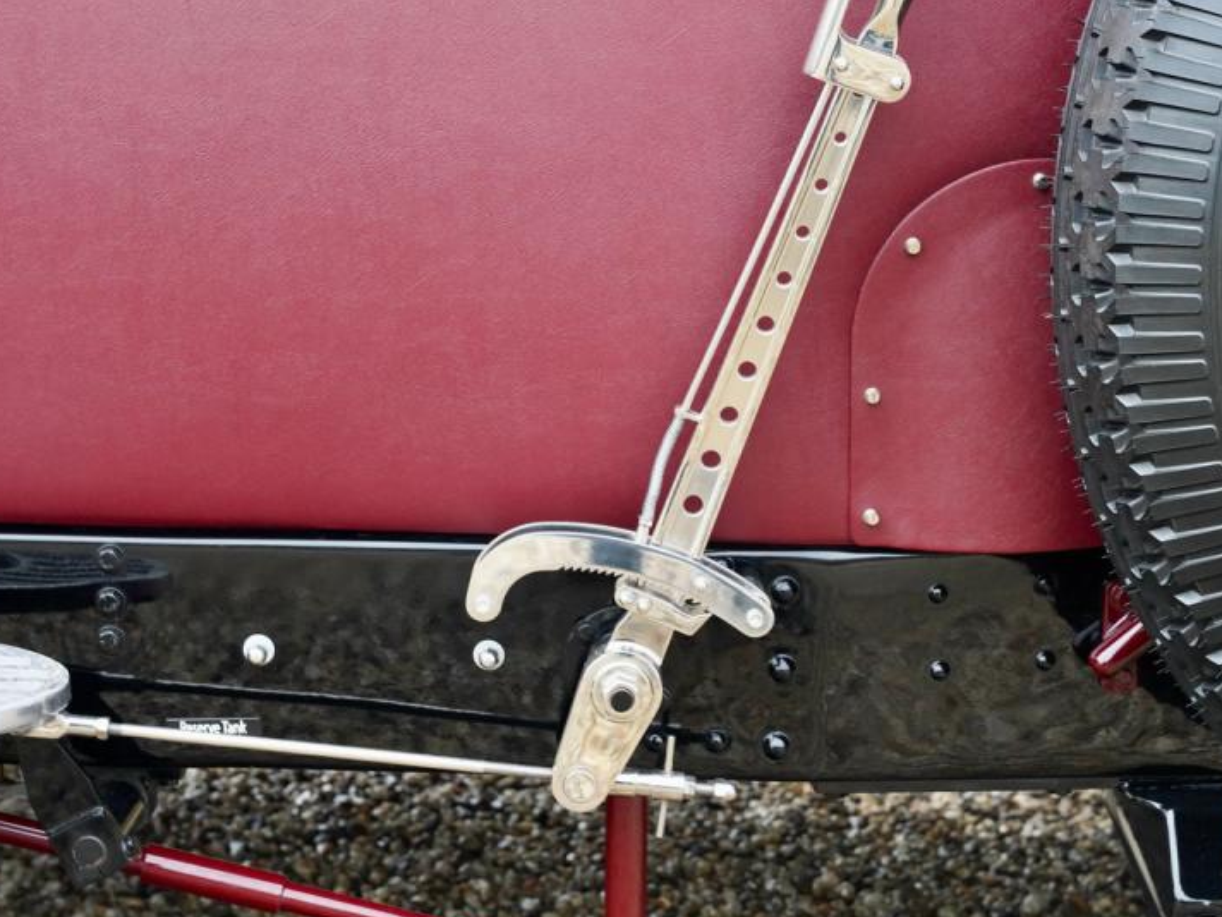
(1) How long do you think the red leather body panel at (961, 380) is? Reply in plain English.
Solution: The estimated length of the red leather body panel at (961, 380) is 0.19 m.
